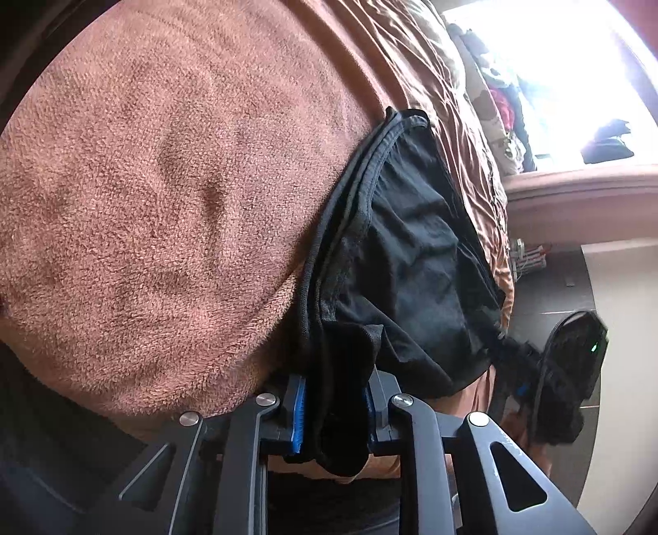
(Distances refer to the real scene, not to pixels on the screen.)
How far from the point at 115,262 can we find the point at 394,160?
21.3 centimetres

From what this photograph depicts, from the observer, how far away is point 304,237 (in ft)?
0.434

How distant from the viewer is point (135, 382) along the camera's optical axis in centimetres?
6.5

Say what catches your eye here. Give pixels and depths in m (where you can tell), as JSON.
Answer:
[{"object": "fuzzy brown blanket", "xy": [165, 206], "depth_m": 0.079}, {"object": "rumpled brown sheet", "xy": [465, 136], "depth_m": 0.467}, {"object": "black pants", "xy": [411, 264]}]

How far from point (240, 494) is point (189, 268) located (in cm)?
7.8

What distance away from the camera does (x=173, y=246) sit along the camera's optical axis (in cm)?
8.1

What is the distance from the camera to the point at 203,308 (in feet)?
0.298

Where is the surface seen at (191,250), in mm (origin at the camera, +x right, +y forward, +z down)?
(-54, 87, -14)

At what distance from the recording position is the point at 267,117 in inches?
4.61

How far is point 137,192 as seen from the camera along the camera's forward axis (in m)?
0.069

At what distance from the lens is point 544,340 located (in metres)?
1.236

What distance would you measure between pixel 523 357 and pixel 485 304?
0.101m

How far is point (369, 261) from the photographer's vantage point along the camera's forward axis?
0.510 ft

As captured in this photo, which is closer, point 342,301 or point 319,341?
point 319,341

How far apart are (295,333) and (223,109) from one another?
0.119 metres

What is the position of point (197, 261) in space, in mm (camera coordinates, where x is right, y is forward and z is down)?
(-52, 89, -9)

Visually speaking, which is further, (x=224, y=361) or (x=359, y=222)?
(x=359, y=222)

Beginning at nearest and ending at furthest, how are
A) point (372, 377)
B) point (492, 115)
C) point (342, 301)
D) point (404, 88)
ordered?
1. point (372, 377)
2. point (342, 301)
3. point (404, 88)
4. point (492, 115)
